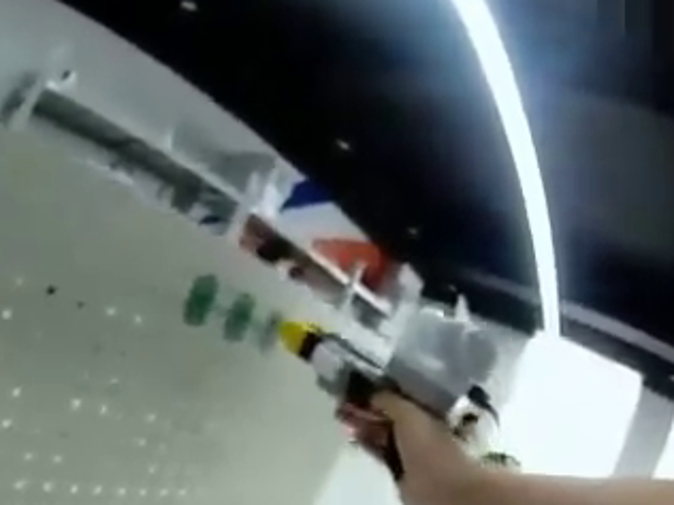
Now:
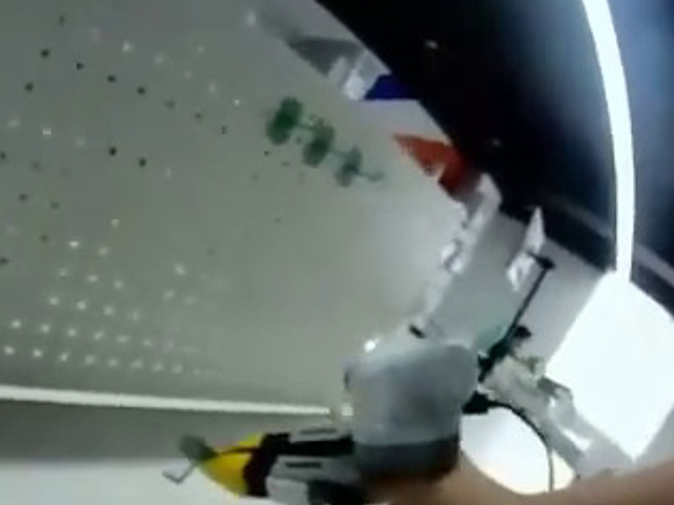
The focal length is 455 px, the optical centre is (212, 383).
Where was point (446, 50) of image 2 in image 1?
[357, 150]
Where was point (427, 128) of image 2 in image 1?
[345, 229]
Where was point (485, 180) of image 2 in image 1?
[405, 269]
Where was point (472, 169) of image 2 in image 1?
[391, 261]
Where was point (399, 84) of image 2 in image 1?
[316, 188]
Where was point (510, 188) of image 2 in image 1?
[430, 273]
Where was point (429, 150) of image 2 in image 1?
[349, 251]
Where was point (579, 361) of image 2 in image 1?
[519, 427]
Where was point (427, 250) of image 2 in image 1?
hidden
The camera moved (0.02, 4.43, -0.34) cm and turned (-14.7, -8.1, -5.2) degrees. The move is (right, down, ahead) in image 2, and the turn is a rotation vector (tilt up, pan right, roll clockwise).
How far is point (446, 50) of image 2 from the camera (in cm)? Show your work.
Same point in image 1: (357, 150)
Lens distortion: too large to triangulate
Depth by eye ≈ 237.5 cm
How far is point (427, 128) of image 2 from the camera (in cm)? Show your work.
Same point in image 1: (345, 229)
Lens distortion: too large to triangulate
Depth by eye ≈ 362.0 cm
